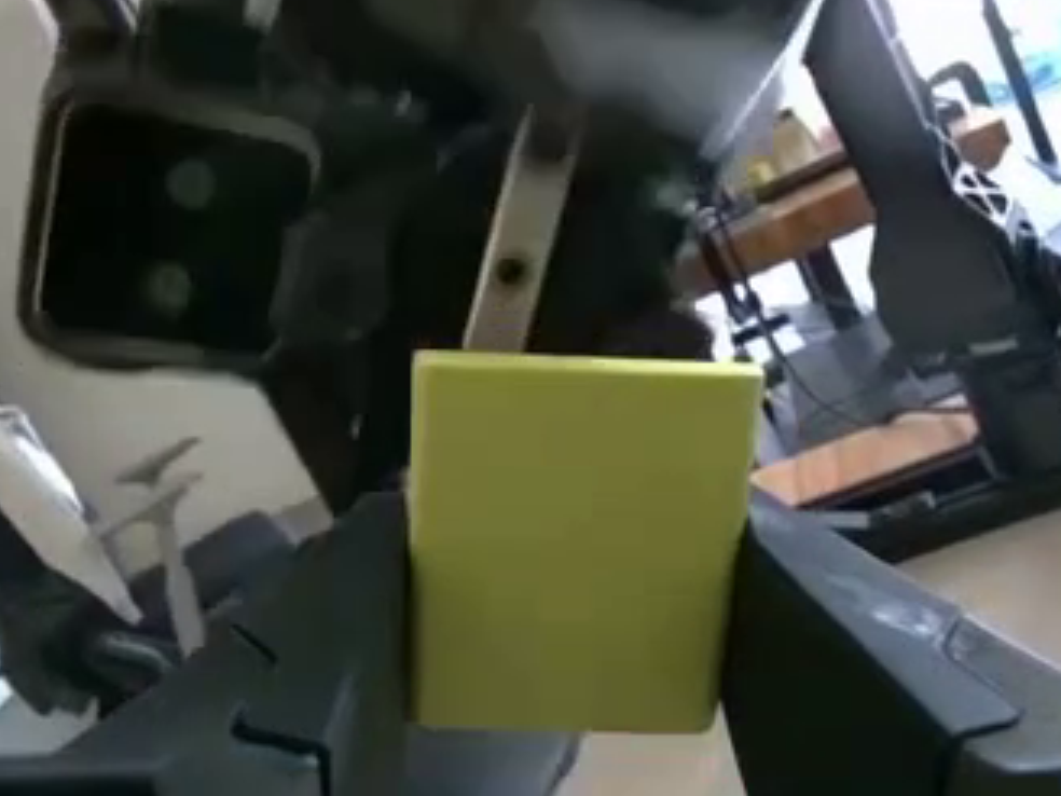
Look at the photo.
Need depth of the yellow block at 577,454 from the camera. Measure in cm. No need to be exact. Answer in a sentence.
Relative to the camera, the yellow block at 577,454 sits at a depth of 9 centimeters.
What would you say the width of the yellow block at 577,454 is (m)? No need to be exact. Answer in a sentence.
In reality, the yellow block at 577,454 is 0.03 meters wide.
